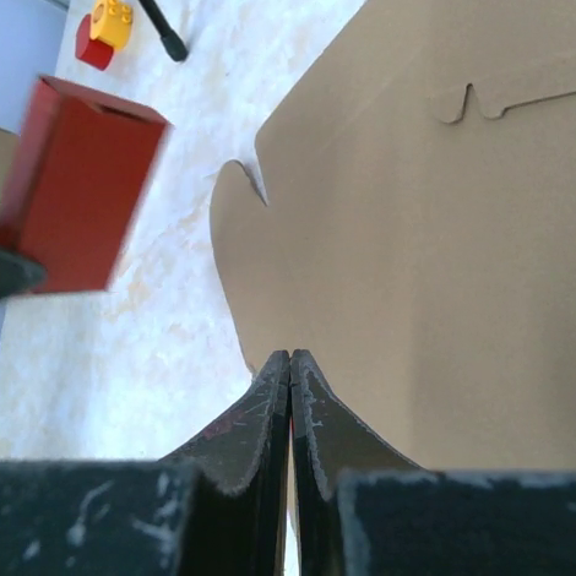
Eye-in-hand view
If every pixel's y were replaced by height minus y, which side would the cardboard near <531, 244> land on, right or left?
[A] left
[B] right
B
Which way should the cardboard near <531, 244> slide to reach the nearer side edge of the photo, right or left?
[A] left
[B] right
B
